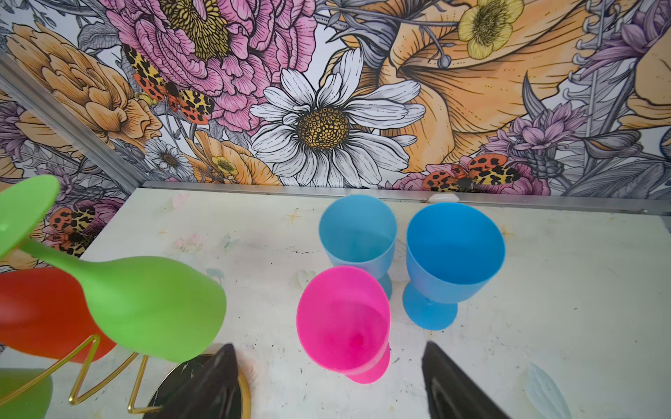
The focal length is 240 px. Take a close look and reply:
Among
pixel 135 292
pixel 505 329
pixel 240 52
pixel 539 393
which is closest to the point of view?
pixel 135 292

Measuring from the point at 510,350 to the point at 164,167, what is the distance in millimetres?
822

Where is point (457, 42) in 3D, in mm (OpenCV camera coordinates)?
(153, -200, 279)

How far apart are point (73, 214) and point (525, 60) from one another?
95.4 centimetres

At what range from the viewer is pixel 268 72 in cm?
36.4

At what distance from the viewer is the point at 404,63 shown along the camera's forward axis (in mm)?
309

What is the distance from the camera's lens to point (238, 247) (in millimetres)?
481

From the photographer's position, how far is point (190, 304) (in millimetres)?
213

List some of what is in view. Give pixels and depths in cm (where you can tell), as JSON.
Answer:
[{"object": "table", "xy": [544, 290], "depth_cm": 32.6}, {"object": "pink glass", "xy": [341, 318]}]

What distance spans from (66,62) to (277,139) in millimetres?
416

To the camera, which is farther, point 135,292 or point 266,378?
point 266,378

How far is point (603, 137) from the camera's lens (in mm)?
323

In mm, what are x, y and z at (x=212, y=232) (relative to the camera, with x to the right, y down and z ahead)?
(-257, 22, 521)

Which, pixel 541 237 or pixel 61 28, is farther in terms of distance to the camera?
pixel 61 28

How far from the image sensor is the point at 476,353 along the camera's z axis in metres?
0.304

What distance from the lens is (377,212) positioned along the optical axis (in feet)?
0.895

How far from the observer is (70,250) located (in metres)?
0.598

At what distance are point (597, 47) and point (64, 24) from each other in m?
0.743
